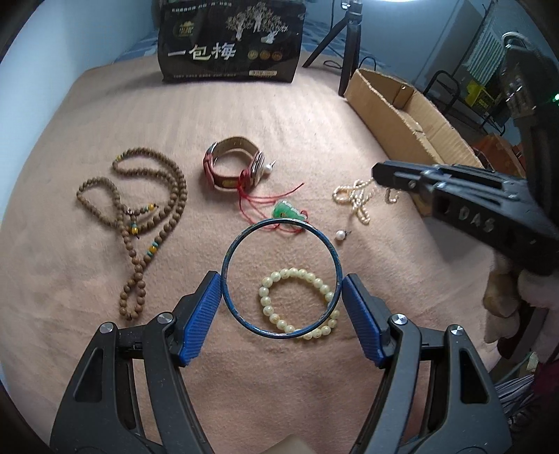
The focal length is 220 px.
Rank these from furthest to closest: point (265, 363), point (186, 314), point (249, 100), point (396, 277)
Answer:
point (249, 100) → point (396, 277) → point (265, 363) → point (186, 314)

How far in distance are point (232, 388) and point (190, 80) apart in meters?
0.414

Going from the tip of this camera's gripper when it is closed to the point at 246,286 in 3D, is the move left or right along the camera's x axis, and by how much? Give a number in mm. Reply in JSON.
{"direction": "left", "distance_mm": 25}

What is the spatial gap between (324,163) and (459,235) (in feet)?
0.731

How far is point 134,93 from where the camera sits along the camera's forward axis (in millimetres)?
253

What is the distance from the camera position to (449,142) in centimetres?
28.3

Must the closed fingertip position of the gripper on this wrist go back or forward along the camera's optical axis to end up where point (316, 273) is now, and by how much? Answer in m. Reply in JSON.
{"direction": "forward", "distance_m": 0.042}

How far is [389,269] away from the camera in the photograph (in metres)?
0.185

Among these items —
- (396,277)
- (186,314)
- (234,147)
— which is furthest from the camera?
(234,147)

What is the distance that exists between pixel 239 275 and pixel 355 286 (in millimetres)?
93

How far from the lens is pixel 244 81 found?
0.988ft

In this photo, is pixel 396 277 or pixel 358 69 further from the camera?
pixel 358 69

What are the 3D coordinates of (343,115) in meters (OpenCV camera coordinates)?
(0.098, -0.163, 0.297)

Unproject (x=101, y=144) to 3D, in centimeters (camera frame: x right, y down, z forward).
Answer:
(-23.1, -9.8, 19.4)

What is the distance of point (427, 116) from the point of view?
1.026 feet

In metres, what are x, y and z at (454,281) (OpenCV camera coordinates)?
(0.214, 0.075, 0.192)

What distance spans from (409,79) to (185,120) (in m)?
2.303

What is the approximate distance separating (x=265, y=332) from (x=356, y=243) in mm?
120

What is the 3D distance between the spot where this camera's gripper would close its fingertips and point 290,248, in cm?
5.1

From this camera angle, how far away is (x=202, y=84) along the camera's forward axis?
0.924ft

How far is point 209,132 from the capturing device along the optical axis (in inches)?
8.99

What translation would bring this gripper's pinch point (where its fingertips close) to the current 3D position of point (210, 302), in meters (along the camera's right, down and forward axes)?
(-0.034, 0.005, -0.035)

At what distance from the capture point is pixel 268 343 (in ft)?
0.466

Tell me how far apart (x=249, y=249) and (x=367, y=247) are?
0.109 metres

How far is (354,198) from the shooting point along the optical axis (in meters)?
0.217

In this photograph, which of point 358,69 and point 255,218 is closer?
point 255,218

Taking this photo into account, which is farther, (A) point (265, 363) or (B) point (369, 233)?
(B) point (369, 233)
